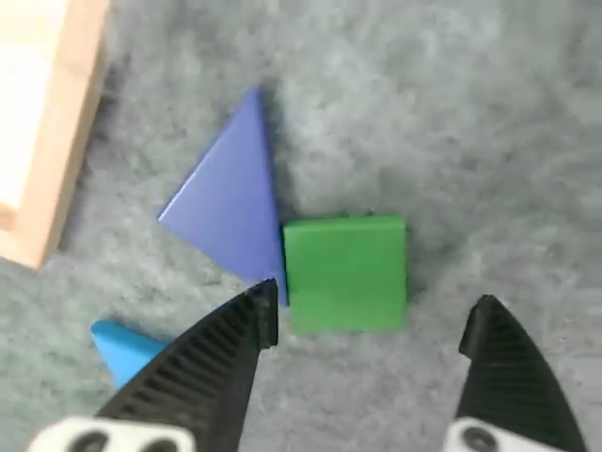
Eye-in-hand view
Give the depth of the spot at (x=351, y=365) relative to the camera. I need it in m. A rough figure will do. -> Somewhere near 0.15 meters.
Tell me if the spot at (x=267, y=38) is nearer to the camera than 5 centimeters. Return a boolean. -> False
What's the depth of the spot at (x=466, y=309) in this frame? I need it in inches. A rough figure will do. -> Around 5 inches.
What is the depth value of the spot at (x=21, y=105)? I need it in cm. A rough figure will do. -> It's 11 centimeters away.
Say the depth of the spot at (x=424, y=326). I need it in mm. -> I'd say 141 millimeters.
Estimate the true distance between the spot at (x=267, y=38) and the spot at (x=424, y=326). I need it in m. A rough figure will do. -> approx 0.10 meters
